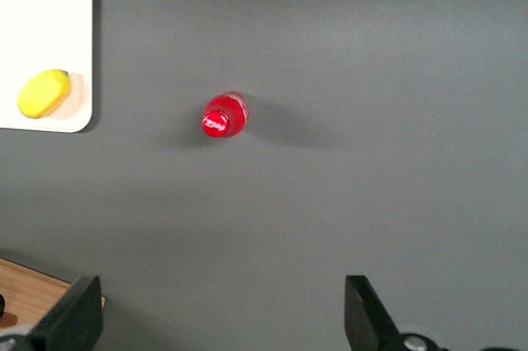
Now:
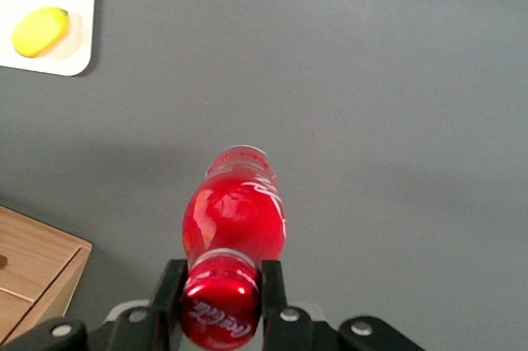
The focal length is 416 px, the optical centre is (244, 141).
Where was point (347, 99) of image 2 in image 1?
[348, 132]
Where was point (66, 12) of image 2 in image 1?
[66, 72]
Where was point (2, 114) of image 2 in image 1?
[14, 174]
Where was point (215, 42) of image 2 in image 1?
[210, 88]
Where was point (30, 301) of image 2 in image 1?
out of view
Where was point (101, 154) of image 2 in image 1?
[108, 206]
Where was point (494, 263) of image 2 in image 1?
out of view
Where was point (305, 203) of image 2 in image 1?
[317, 242]
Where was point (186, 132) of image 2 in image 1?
[189, 178]
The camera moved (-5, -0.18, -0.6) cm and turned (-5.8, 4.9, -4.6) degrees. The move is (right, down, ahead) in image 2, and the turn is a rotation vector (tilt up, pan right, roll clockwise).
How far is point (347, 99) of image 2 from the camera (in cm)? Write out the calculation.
In image 1: (348, 132)
Lens distortion: small
Without the rotation = (348, 132) rotated by (5.8, -4.9, 4.6) degrees = (314, 97)
Shift in x = 314 − 347 = -33 px
Pixels from centre = 314 − 244 = 70 px
Depth = (focal length × move right − pixels from centre × move ahead) / shift = (416 × (-5) − 70 × (-0.6)) / (-33) = (-2080 − (-42)) / (-33) = -2038 / (-33) = 61.8 cm
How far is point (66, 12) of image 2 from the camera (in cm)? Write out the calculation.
In image 1: (66, 72)
Lens distortion: small
Without the rotation = (66, 72) rotated by (5.8, -4.9, 4.6) degrees = (26, 7)
Shift in x = 26 − 66 = -40 px
Pixels from centre = 26 − 244 = -218 px
Depth = (focal length × move right − pixels from centre × move ahead) / shift = (416 × (-5) − (-218) × (-0.6)) / (-40) = (-2080 − 130.8) / (-40) = -2210.8 / (-40) = 55.3 cm
